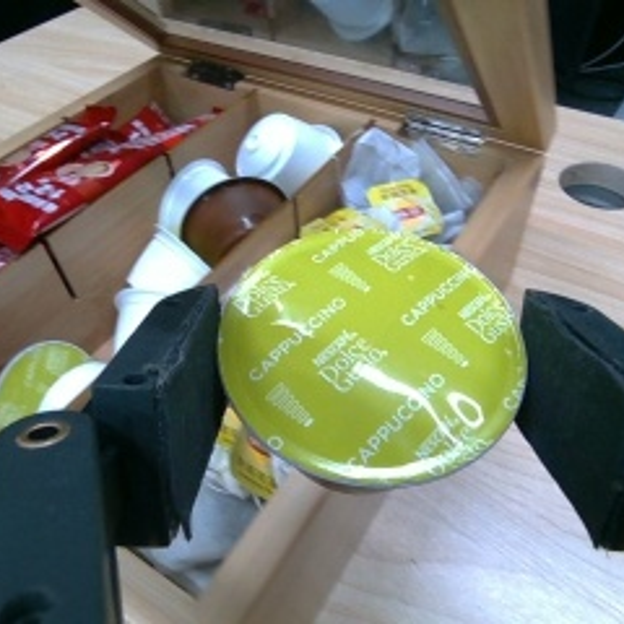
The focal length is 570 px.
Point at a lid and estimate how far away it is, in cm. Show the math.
Pixel: (373, 362)
Opposite edges: (219, 358), (523, 358)
Apparent size = 523 - 219 = 304 px
Actual size ~ 4.7 cm
Distance from the camera = focal length * actual size / apparent size = 570 * 4.7 / 304 = 8.8 cm
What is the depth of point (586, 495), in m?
0.078
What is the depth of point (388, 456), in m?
0.077
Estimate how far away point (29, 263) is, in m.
0.214
